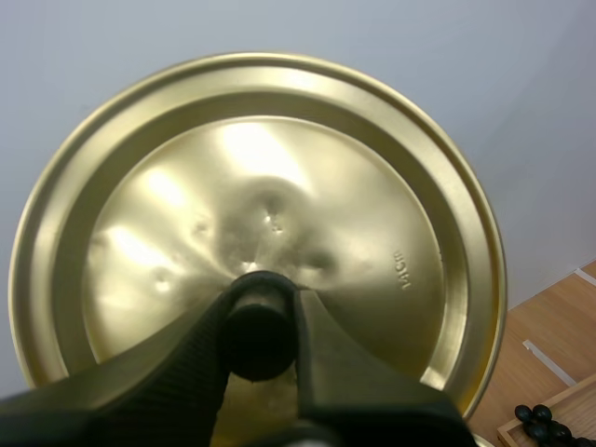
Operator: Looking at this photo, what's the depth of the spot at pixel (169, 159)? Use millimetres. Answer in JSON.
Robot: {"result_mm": 159}
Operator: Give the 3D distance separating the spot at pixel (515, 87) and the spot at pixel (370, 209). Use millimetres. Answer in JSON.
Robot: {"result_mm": 370}
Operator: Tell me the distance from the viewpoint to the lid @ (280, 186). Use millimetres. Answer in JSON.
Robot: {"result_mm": 158}
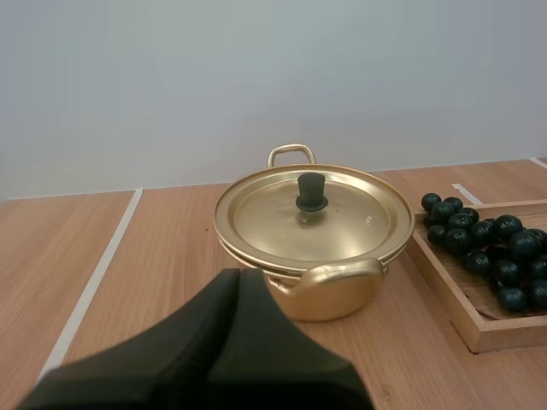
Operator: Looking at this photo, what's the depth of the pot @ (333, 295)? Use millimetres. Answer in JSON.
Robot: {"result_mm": 242}
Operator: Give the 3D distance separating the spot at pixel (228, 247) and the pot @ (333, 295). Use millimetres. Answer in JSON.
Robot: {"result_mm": 86}
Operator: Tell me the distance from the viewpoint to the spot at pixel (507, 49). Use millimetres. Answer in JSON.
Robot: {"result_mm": 440}
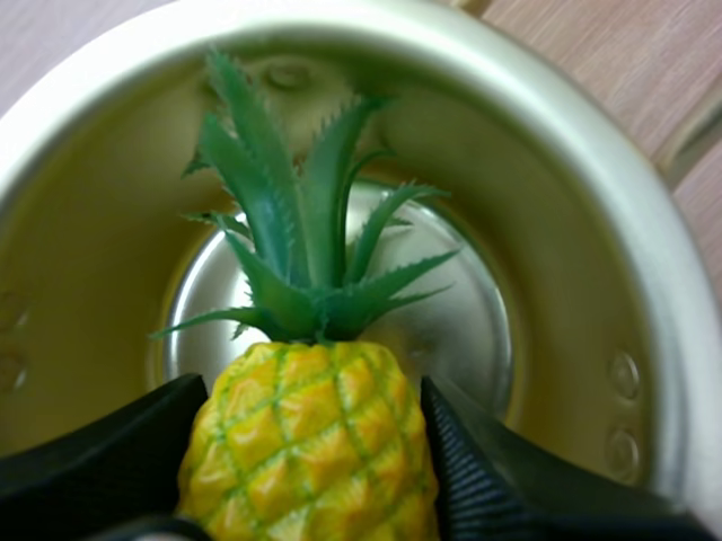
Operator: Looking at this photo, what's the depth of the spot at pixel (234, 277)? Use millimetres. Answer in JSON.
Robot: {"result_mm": 160}
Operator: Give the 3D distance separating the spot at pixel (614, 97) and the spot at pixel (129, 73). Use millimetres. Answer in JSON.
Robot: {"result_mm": 147}
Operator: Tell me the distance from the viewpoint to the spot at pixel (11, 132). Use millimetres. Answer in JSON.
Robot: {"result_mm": 101}
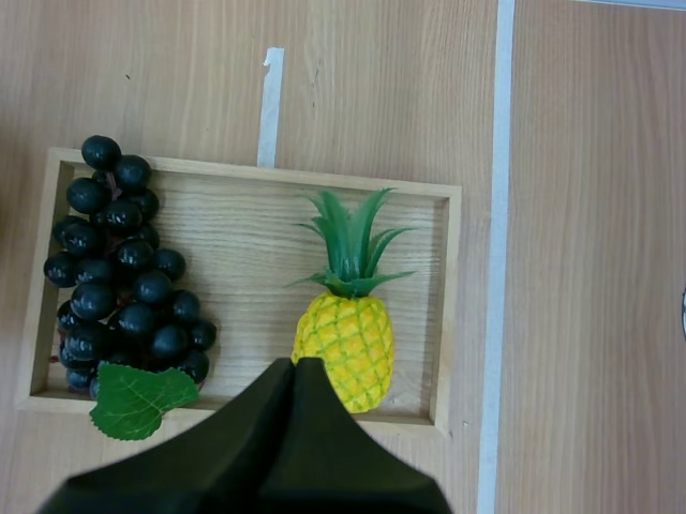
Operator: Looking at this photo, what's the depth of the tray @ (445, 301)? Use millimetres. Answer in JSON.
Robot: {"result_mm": 264}
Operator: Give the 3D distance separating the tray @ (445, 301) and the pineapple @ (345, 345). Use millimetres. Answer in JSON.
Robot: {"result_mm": 80}
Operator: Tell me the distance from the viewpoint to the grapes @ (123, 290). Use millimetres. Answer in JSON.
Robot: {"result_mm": 236}
